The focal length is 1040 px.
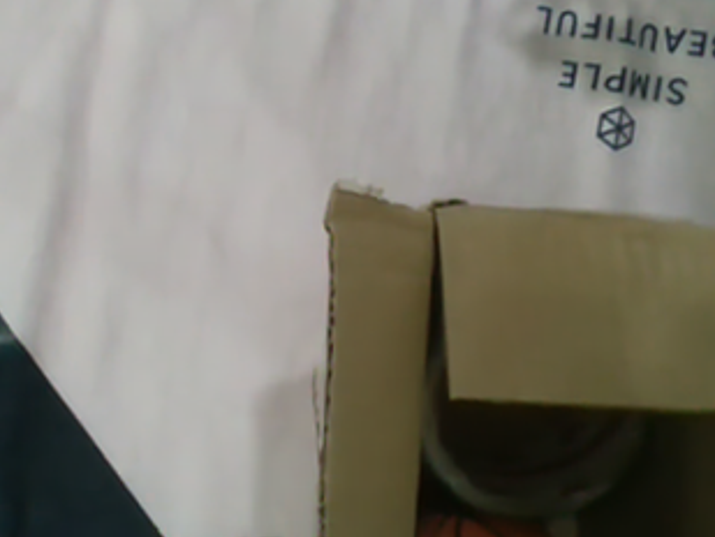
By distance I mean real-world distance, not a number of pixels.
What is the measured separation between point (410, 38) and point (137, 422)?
196mm

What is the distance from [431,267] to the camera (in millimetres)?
291

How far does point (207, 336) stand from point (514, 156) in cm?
14.9

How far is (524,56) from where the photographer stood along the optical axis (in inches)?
17.61

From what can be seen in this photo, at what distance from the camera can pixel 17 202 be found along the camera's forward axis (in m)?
0.42

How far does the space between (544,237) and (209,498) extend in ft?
0.66

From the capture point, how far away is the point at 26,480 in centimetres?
41.5

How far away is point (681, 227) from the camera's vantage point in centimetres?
30.6

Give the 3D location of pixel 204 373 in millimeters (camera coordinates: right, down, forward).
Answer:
(-63, 43, 427)

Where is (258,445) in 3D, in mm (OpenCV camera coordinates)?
(-41, 73, 429)

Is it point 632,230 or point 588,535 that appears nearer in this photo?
point 632,230

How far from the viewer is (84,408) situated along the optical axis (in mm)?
419

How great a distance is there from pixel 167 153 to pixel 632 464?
218 millimetres

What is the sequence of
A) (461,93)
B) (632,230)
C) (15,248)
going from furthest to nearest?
(461,93) > (15,248) > (632,230)

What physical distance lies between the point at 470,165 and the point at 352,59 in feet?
0.22

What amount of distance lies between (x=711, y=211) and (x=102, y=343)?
0.853 feet

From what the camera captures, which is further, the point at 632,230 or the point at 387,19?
the point at 387,19

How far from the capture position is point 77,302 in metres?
0.42

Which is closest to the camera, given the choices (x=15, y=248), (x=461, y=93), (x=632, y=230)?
(x=632, y=230)

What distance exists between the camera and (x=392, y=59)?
44.0 cm

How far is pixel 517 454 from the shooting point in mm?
402

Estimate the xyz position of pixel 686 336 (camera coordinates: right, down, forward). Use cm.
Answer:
(8.8, 1.8, 29.1)
